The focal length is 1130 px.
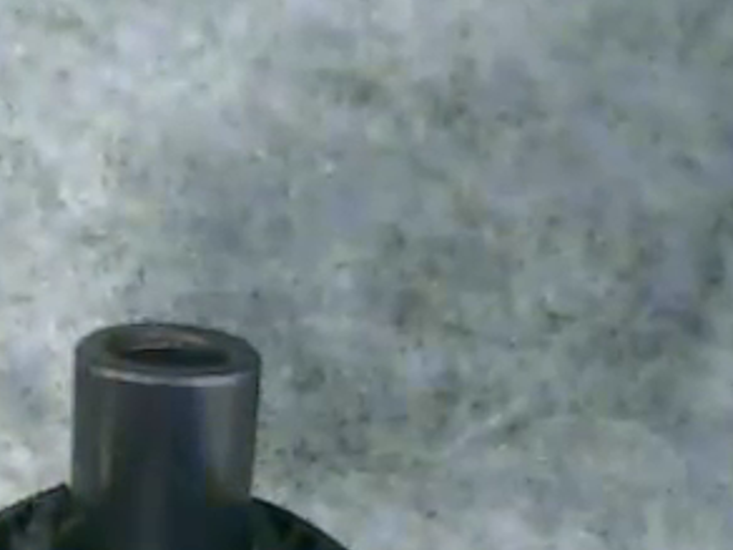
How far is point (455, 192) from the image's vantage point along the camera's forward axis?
136 mm

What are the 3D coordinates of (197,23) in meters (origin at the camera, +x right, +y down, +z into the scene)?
(-0.019, -0.029, 0.130)

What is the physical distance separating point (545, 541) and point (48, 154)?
0.254 feet

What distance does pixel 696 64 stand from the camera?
0.135 metres

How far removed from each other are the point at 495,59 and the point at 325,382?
0.043 m

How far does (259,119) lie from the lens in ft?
0.435

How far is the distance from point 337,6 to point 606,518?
0.230ft

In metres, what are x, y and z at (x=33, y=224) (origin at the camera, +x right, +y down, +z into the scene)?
(-0.040, -0.006, 0.133)

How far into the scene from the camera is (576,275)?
138mm

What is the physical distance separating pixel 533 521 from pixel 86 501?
0.194 ft

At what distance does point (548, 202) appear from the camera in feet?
0.448

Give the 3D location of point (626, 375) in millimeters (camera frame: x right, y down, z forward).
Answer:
(31, 12, 141)

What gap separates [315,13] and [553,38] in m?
0.027

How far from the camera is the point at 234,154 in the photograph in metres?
0.133

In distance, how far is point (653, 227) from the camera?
13.8 cm

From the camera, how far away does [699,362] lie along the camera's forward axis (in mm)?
141

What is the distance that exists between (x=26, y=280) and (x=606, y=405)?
7.2cm

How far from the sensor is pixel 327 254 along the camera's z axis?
5.35 inches
